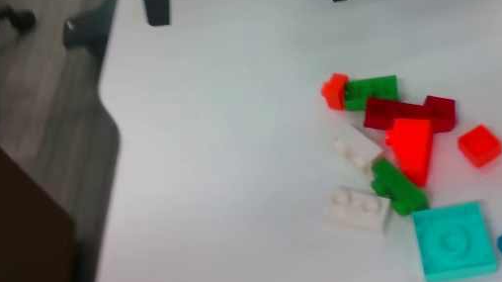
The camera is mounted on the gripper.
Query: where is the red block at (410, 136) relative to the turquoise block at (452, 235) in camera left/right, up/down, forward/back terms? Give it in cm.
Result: left 1.3, up 4.2 and forward 3.6
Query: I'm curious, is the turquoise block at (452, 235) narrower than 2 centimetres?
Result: no
